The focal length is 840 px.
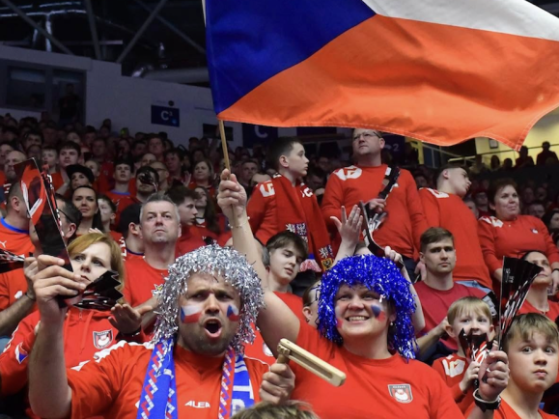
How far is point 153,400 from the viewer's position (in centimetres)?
293

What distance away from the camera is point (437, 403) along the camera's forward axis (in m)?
3.19

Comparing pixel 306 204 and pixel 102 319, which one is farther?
pixel 306 204

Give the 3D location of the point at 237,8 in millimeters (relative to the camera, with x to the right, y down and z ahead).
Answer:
(-180, -875, 3658)

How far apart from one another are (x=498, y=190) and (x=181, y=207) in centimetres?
282

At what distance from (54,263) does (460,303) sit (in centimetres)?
268

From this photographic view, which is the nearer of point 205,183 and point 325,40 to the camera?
point 325,40

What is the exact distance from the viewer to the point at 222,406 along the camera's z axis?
2.98 metres

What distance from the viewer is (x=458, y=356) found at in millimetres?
4428

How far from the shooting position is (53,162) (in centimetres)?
827

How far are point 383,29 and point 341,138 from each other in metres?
13.8

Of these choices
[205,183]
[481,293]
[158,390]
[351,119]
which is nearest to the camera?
[158,390]

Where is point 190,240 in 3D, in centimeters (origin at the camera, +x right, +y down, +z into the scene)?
(-70, 25, 660)

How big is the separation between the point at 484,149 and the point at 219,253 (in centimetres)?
1840

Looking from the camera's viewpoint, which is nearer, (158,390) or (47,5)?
(158,390)

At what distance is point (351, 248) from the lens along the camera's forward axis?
442 centimetres

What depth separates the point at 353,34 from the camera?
3.72 m

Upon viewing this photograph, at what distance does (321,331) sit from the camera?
336 centimetres

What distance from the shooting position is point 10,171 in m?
7.39

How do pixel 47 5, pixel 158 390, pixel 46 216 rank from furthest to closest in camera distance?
pixel 47 5 > pixel 158 390 > pixel 46 216

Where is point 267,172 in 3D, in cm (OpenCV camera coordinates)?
(-13, -41, 920)

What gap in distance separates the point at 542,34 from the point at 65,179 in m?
5.40

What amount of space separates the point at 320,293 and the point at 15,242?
241 centimetres
